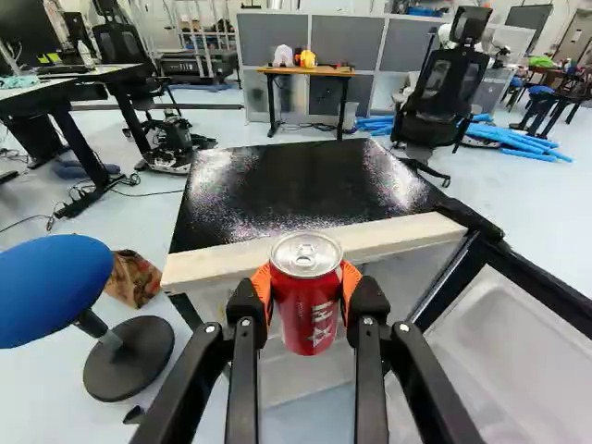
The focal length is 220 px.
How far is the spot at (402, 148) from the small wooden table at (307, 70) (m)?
Roughly 1.35 m.
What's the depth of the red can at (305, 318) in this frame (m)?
Roughly 0.18 m.
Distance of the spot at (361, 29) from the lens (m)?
Roughly 2.41 m.
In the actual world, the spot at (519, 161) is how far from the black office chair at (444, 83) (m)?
Roughly 1.82 m.
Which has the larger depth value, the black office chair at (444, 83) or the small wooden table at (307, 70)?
The small wooden table.
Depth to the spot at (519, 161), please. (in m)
Roughly 2.46 m.
